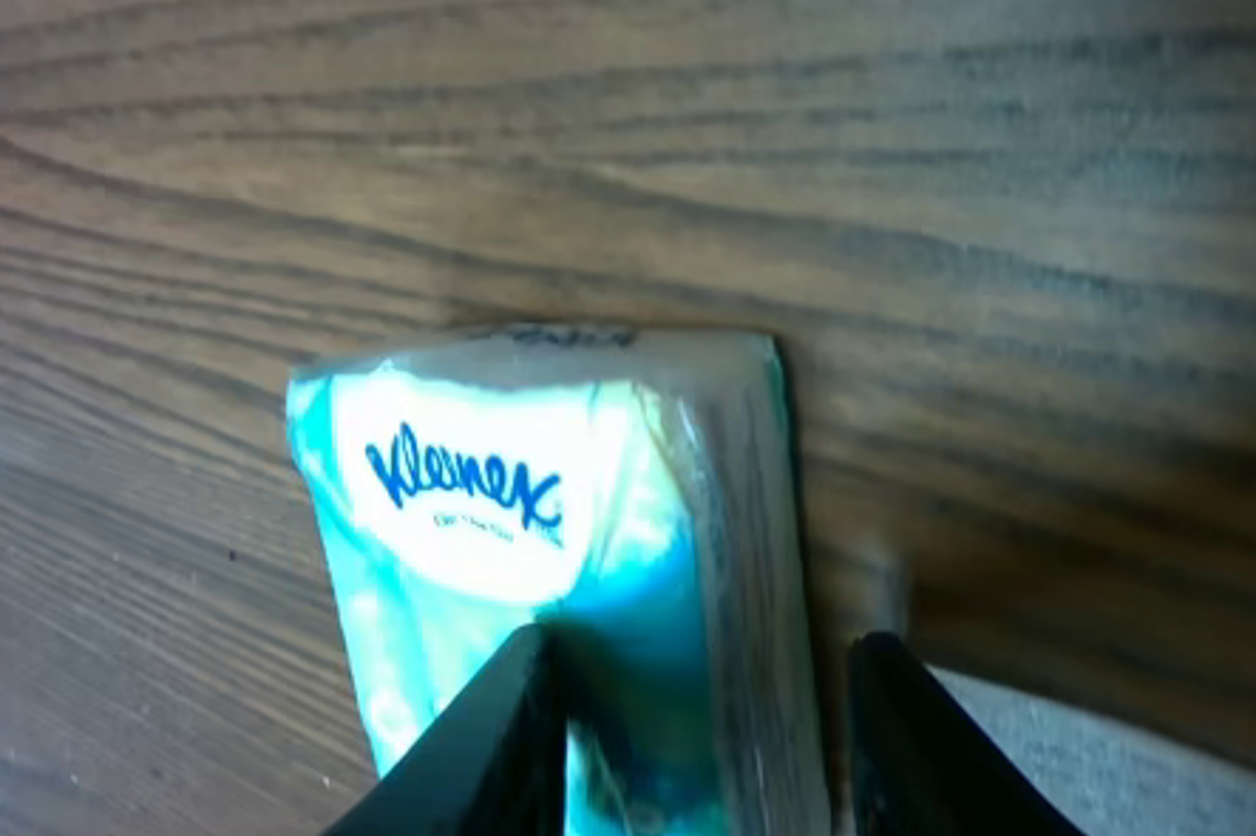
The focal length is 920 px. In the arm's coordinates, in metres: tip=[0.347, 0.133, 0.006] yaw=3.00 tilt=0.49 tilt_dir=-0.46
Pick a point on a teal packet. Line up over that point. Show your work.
Teal packet: at (542, 460)
Where the gripper would land: (729, 678)
Offset right in the image: about -0.017 m
Offset up in the image: about 0.024 m
Image right, in the arm's axes = (cos(yaw), sin(yaw)) = (cos(3.00), sin(3.00)) = (-0.990, 0.141)
Image up, in the arm's axes = (-sin(yaw), cos(yaw)) = (-0.141, -0.990)
Move = offset right * image right + offset up * image up = -0.017 * (-0.990, 0.141) + 0.024 * (-0.141, -0.990) = (0.013, -0.026) m
Target = tip + move = (0.347, 0.133) + (0.013, -0.026) = (0.360, 0.107) m
Length of the move = sqrt(0.013^2 + (-0.026)^2) = 0.029 m
Lined up to begin with (within 0.02 m)? 0.029 >= 0.02, so no
